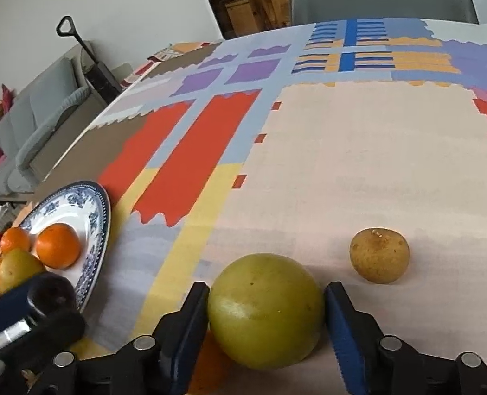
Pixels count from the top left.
1. which is nearer, the tablecloth located at (378, 152) or the large green fruit located at (266, 310)
The large green fruit.
2. What distance separates the spot at (480, 329) from the camera (millimetres)?
Around 84 mm.
3. Depth-wise, which is further back, the spot at (221, 50) or the spot at (303, 80)?
The spot at (221, 50).
4. What's the depth to the orange located at (207, 370) (millimetres)?
Around 97 mm.
5. the spot at (485, 338) or the spot at (462, 41) nearer to camera
The spot at (485, 338).
6. Depth to the spot at (323, 172), please. Report lengths in millimetres.
Around 181 mm.
